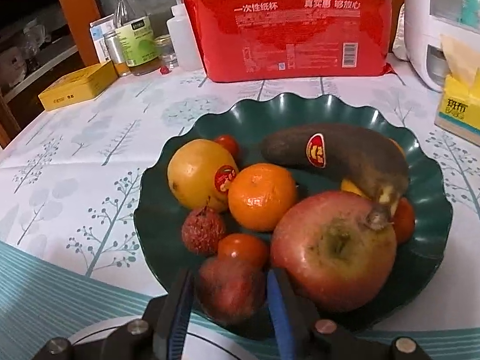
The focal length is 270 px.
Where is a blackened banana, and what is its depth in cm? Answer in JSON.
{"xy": [337, 155], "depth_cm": 15.3}
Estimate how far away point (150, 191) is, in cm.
21.1
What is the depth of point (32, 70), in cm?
107.1
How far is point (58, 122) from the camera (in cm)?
44.3
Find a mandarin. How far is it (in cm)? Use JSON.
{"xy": [263, 196], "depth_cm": 16.7}
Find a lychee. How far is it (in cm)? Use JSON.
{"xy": [203, 231], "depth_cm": 17.1}
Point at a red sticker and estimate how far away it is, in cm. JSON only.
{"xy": [225, 178], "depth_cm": 18.5}
